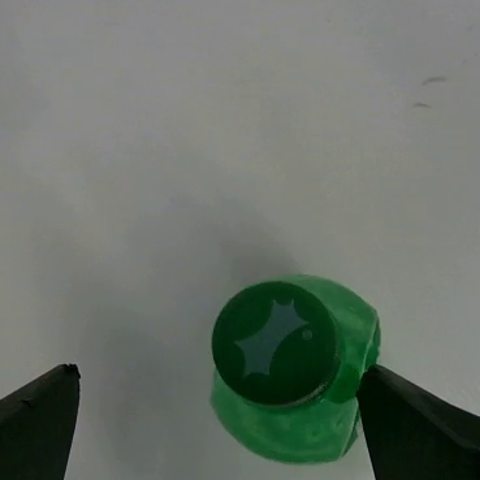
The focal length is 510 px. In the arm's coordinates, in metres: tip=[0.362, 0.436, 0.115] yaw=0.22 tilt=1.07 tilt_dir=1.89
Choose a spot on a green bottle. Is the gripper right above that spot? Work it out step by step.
Green bottle: at (294, 338)
Spot straight below the gripper: (263, 391)
Error right in the picture ≈ 0.023 m
Error up in the picture ≈ 0.007 m
Picture right, in the arm's axes = (cos(yaw), sin(yaw)) = (cos(0.22), sin(0.22)) = (0.976, 0.218)
Picture up, in the arm's axes = (-sin(yaw), cos(yaw)) = (-0.218, 0.976)
Move = error right · picture right + error up · picture up = 0.023 · (0.976, 0.218) + 0.007 · (-0.218, 0.976) = (0.021, 0.012) m
Target = tip + move = (0.362, 0.436) + (0.021, 0.012) = (0.383, 0.448) m
Length of the move = √(0.021² + 0.012²) = 0.024 m
Lined up (within 0.02 m)? 0.024 ≥ 0.02, so no
